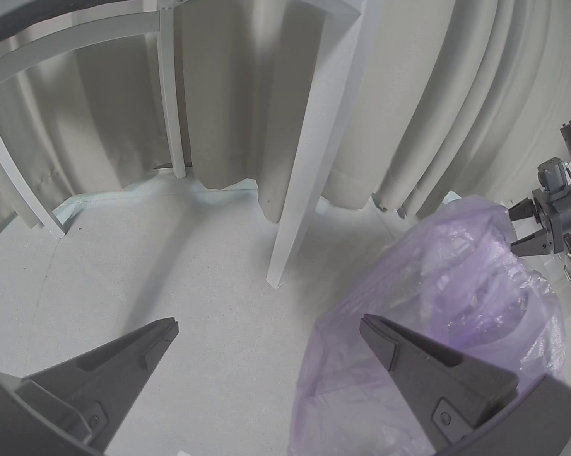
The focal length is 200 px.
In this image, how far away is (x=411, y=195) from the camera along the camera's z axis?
48.0 cm

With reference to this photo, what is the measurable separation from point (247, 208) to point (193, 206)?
0.406 ft

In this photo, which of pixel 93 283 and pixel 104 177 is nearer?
pixel 93 283

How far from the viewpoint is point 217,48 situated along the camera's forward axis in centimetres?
22.7

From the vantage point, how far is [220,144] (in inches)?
14.26

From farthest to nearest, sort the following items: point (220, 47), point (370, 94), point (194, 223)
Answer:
point (194, 223) → point (370, 94) → point (220, 47)

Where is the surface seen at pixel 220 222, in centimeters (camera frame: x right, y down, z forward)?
(-13.6, -1.1, 40.8)

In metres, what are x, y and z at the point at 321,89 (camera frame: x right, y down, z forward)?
(0.026, -0.093, 0.118)

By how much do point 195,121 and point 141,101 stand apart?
0.141 metres

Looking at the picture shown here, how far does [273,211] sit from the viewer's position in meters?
0.402

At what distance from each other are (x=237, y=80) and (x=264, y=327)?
1.322 ft

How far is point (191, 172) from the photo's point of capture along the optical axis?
484 mm

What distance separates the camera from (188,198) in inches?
17.15

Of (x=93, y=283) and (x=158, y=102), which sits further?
(x=158, y=102)

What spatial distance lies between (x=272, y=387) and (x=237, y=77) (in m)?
0.478

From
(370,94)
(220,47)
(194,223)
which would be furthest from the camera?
(194,223)

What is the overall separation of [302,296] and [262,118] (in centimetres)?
33.0

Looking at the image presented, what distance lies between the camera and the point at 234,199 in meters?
0.456

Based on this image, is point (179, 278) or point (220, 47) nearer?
point (220, 47)

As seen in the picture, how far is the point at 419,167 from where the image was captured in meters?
0.415

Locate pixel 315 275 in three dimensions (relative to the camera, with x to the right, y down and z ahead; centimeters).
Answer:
(5.7, 9.0, 37.7)

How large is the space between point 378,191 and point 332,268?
0.256m

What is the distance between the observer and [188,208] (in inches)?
16.45
